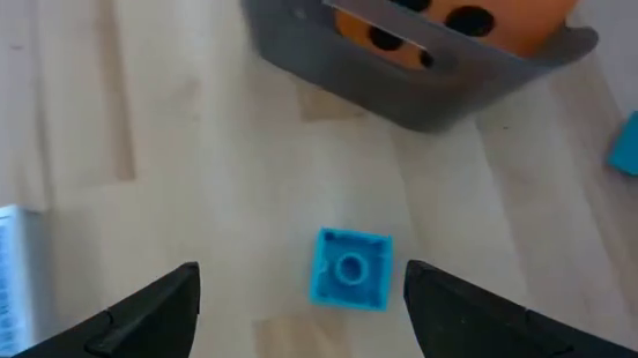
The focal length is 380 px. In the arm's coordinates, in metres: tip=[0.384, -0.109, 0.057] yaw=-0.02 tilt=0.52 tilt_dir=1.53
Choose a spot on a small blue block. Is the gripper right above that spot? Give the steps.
Small blue block: pixel (350, 269)
Going straight down, the gripper lands at: (291, 277)
Error right in the image ≈ 0.025 m
Error up in the image ≈ 0.002 m
Image right, in the arm's axes = (cos(yaw), sin(yaw)) = (cos(-0.02), sin(-0.02)) = (1.000, -0.020)
Image up, in the arm's axes = (-sin(yaw), cos(yaw)) = (0.020, 1.000)
Move = error right · image right + error up · image up = 0.025 · (1.000, -0.020) + 0.002 · (0.020, 1.000) = (0.025, 0.002) m
New position = tip + move = (0.384, -0.109) + (0.025, 0.002) = (0.409, -0.107) m
Distance to move = √(0.025² + 0.002²) = 0.025 m
Lined up (within 0.02 m)? 0.025 ≥ 0.02, so no
